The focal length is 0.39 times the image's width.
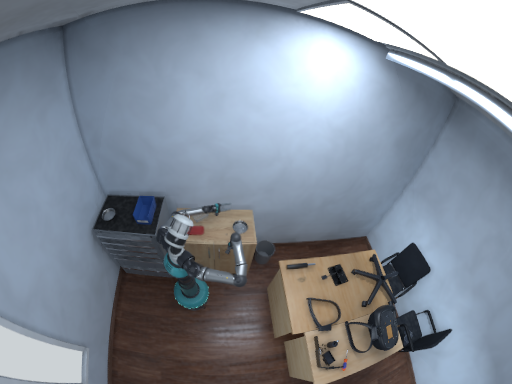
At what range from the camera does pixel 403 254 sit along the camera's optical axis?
2027 mm

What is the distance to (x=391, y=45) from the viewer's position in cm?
85.5

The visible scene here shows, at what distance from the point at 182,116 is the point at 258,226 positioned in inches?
60.57

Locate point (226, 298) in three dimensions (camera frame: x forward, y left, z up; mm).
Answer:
(2121, 347, -1253)

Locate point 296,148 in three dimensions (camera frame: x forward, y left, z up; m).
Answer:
(1.656, -0.344, 0.369)

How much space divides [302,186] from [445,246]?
1.896 metres

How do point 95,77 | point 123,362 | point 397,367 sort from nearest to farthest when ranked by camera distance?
point 95,77 < point 123,362 < point 397,367

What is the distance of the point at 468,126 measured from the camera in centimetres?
119.1

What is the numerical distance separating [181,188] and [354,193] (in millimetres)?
1901

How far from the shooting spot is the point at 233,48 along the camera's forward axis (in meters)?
1.041

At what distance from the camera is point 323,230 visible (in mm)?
2653

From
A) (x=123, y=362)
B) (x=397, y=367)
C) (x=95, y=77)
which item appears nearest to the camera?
(x=95, y=77)

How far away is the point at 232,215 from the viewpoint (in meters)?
2.030

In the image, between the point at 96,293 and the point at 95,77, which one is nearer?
the point at 95,77

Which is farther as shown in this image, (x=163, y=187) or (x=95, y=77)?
(x=163, y=187)

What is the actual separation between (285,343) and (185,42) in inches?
111.53

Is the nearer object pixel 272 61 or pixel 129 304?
pixel 272 61

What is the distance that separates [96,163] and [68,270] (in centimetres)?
100.2

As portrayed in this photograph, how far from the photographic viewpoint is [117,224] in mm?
1514

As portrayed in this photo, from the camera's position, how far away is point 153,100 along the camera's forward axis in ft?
3.944

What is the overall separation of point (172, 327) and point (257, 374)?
105.9 cm

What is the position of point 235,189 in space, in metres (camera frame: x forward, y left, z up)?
(1.914, 0.196, 0.024)

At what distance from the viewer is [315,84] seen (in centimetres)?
126.4
